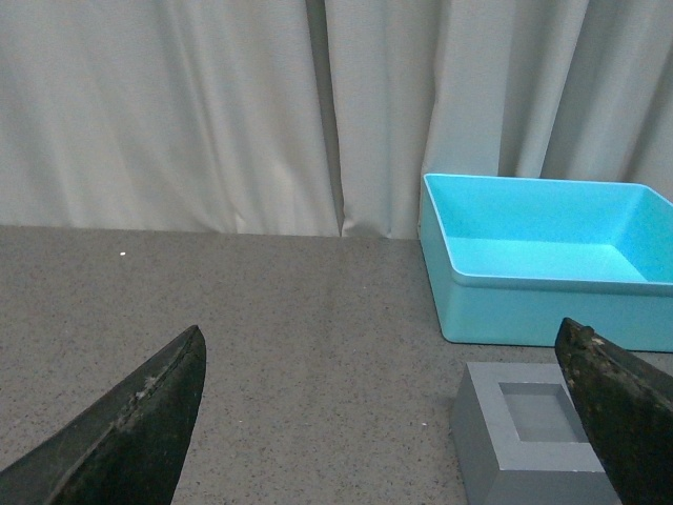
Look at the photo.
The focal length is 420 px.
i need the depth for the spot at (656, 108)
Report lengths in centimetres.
56.4 centimetres

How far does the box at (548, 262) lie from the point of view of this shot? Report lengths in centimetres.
60.5 centimetres

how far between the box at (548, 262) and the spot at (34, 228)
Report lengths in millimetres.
779 millimetres

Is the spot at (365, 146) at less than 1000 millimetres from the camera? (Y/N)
Y

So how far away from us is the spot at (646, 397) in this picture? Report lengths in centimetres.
7.4 centimetres

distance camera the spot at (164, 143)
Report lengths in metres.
0.570 metres

